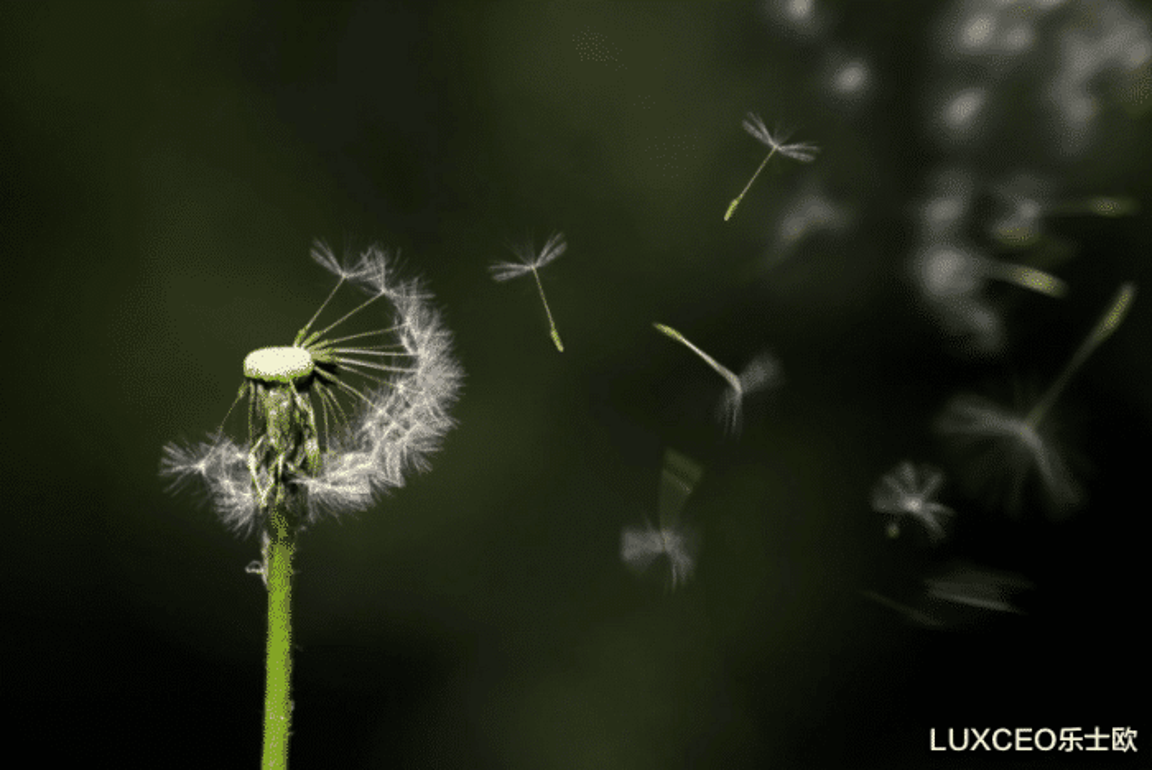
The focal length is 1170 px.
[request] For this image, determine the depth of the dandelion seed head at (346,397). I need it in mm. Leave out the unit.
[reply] 146
